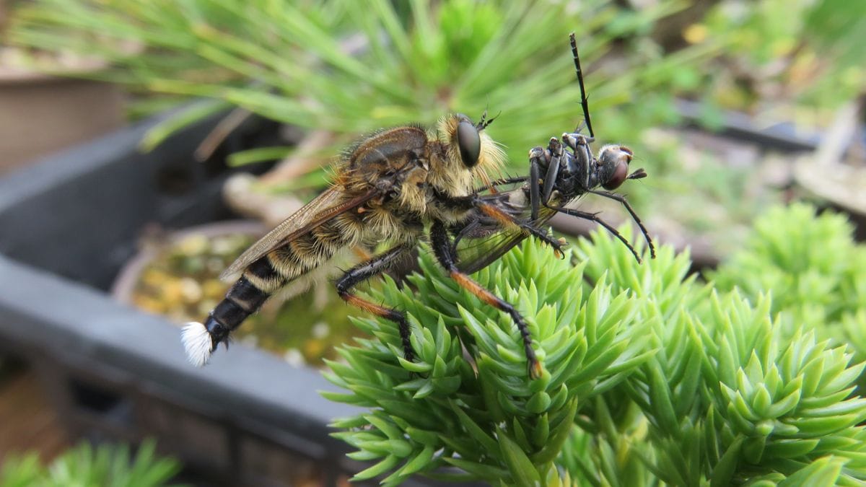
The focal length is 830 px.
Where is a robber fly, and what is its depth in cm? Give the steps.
Position in the image: (369, 218)
Edge pixels: (182, 335), (499, 150)
Size in the image = √((499 − 182)² + (335 − 150)²) = 367 px
Actual size ≈ 2.6 cm
Distance = focal length × actual size / size in the image = 830 × 2.6 / 367 = 5.9 cm
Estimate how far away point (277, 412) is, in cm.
6.2
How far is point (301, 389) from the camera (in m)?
0.063
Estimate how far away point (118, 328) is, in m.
0.069
